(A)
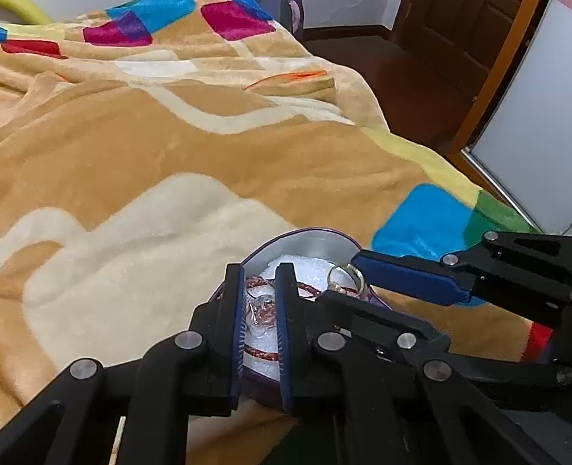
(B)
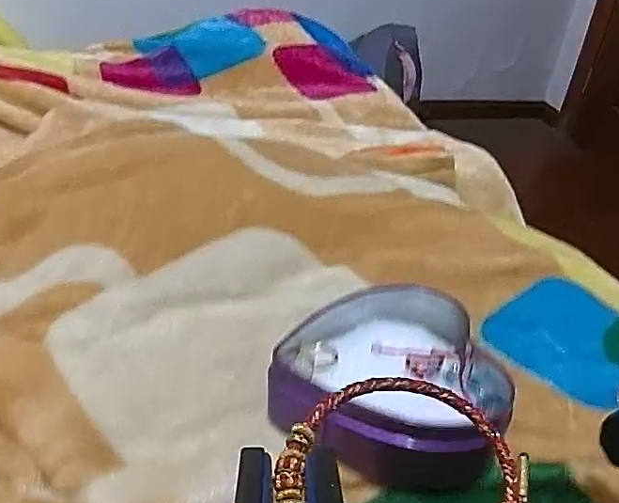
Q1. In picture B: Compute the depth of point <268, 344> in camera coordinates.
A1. 28.1 cm.

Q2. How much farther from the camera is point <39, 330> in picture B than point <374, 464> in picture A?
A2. 21.1 cm.

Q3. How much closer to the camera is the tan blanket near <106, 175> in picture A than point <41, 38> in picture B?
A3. 102.0 cm.

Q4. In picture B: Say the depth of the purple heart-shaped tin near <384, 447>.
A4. 20.8 cm.

